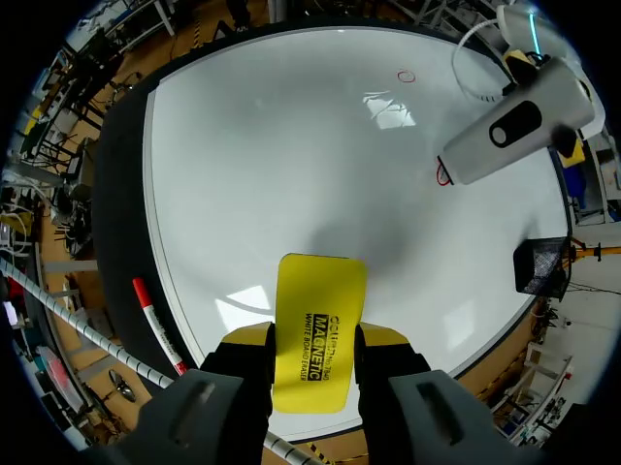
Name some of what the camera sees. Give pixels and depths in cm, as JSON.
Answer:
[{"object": "yellow eraser", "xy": [320, 324], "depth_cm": 10.0}]

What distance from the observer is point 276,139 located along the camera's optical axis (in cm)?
19.2

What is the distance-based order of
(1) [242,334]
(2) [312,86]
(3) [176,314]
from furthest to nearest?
(2) [312,86] > (3) [176,314] > (1) [242,334]

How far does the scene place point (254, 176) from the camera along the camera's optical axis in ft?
0.618

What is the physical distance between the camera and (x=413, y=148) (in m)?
0.200

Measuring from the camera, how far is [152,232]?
179mm

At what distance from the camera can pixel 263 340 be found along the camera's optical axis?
85 mm

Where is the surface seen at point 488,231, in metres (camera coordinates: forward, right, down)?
(0.201, 0.231, -0.008)

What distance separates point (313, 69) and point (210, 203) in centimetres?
21.4

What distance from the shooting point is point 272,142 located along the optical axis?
191 millimetres

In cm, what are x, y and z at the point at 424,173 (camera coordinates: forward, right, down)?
(19.8, 12.2, -7.1)

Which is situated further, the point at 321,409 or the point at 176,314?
the point at 176,314

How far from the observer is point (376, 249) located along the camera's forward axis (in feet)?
0.625

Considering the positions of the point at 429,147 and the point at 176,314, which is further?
the point at 429,147

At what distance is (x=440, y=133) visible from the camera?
20.4 cm

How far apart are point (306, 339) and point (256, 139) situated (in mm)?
191

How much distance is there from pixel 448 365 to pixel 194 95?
0.500 metres

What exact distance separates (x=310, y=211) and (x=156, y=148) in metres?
0.218
